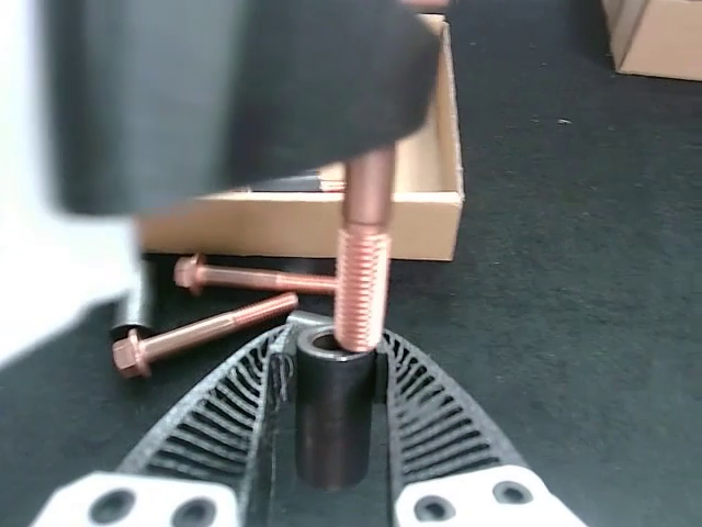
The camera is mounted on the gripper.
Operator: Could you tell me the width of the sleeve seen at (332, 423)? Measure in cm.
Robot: Approximately 1.9 cm.
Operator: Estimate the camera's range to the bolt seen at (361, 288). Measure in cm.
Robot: The camera is 11.2 cm from the bolt seen at (361, 288).
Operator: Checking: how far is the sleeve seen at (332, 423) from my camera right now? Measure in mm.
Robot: Somewhere near 120 mm.
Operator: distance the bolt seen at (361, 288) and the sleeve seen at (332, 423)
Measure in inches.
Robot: Looks like 1.4 in.
